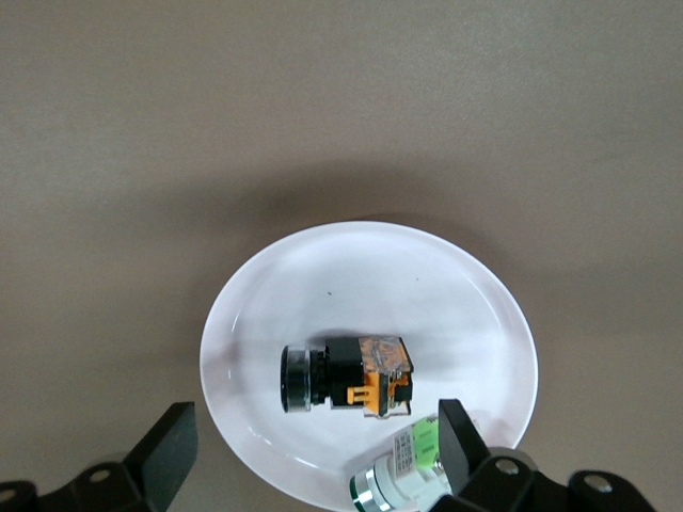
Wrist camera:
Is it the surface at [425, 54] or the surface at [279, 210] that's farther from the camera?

surface at [279, 210]

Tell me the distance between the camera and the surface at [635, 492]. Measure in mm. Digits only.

93

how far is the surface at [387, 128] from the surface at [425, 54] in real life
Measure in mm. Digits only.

37

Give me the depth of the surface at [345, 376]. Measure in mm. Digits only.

208

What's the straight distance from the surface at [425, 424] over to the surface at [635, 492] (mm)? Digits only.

158

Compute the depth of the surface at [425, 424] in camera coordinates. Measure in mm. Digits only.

244

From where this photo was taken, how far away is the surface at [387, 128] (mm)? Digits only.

205

